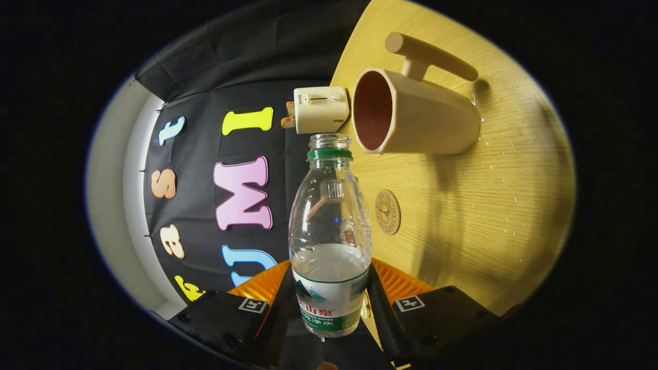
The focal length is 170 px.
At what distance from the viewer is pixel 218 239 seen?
655 mm

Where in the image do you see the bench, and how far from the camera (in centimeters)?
(478, 205), 11.4 centimeters

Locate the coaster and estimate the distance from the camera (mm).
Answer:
(387, 212), 293 mm

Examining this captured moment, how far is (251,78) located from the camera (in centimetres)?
72.9

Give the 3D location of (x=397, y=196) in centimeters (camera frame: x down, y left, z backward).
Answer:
(0.8, -10.4, -26.4)

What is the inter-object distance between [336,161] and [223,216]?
0.782 m

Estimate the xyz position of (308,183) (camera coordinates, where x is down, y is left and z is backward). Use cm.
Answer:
(-0.6, 1.6, -10.8)

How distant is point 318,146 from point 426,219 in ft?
0.568

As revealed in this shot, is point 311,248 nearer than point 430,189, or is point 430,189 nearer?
point 311,248

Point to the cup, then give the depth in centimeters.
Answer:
[411,115], 8.7 centimeters

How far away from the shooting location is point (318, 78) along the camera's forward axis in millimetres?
824

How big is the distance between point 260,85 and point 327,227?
1.135 metres

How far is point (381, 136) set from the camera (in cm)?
14.5

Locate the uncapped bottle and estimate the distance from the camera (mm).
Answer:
(330,226), 101 mm

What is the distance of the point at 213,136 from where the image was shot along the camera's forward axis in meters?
0.706

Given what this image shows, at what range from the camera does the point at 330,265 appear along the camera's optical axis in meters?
0.098

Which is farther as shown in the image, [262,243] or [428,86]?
[262,243]

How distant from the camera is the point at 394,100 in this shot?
0.080 m

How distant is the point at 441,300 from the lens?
0.057 metres

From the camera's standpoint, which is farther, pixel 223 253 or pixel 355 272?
pixel 223 253

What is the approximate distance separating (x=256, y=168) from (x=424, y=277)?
76.1 centimetres
